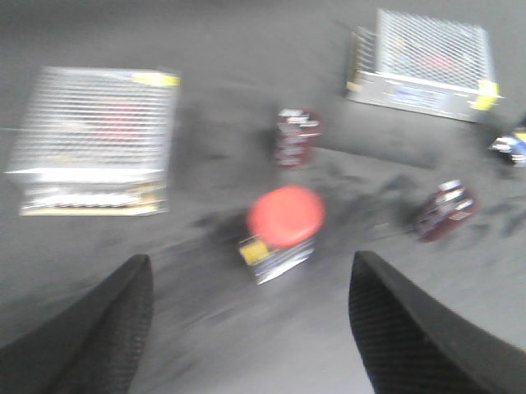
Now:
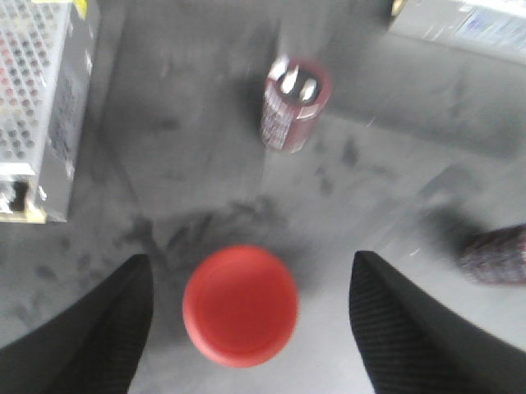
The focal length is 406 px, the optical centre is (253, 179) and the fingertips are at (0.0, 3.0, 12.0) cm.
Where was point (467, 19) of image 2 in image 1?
[397, 89]
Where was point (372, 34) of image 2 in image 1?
[337, 101]
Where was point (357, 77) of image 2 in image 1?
[332, 126]
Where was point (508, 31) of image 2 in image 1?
[424, 95]
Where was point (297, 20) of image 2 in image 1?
[290, 97]
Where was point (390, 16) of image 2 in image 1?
[347, 89]
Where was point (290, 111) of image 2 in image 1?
[300, 132]
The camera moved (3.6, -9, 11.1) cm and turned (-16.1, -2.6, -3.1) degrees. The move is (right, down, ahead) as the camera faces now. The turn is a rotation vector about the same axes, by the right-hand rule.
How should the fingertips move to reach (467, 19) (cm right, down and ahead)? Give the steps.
Match in image 1: (397, 89)
Lens distortion: small
Without the rotation = (397, 89) rotated by (16.1, 2.6, 3.1) degrees = (444, -35)
Shift in y = -35 - 19 = -54 px
Pixels from centre = -35 - 179 = -214 px
Depth = (focal length * move down - pixels from centre * move ahead) / shift = (406 * (-9) - (-214) * 11.1) / (-54) = (-3654 - (-2375.4)) / (-54) = -1278.6 / (-54) = 23.7 cm
Right of the camera ≈ 12.3 cm
Down from the camera ≈ -9.3 cm
Offset = (right, down, depth) - fingertips = (12.3, -9.3, 23.7) - (0.0, 3.0, 12.0) = (12.3, -12.3, 11.7) cm
Between the fingers? no
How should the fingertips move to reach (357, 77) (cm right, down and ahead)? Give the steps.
Match in image 1: (332, 126)
Lens distortion: small
Without the rotation = (332, 126) rotated by (16.1, 2.6, 3.1) degrees = (365, 6)
Shift in y = 6 - 77 = -71 px
Pixels from centre = 6 - 179 = -173 px
Depth = (focal length * move down - pixels from centre * move ahead) / shift = (406 * (-9) - (-173) * 11.1) / (-71) = (-3654 - (-1920.3)) / (-71) = -1733.7 / (-71) = 24.4 cm
Right of the camera = (x - centre x) * depth / focal length = (357 - 253) * 24.4 / 406 = 6.3 cm
Down from the camera = (y - centre y) * depth / focal length = (77 - 179) * 24.4 / 406 = -6.1 cm
Offset = (right, down, depth) - fingertips = (6.3, -6.1, 24.4) - (0.0, 3.0, 12.0) = (6.3, -9.1, 12.4) cm
Between the fingers? no
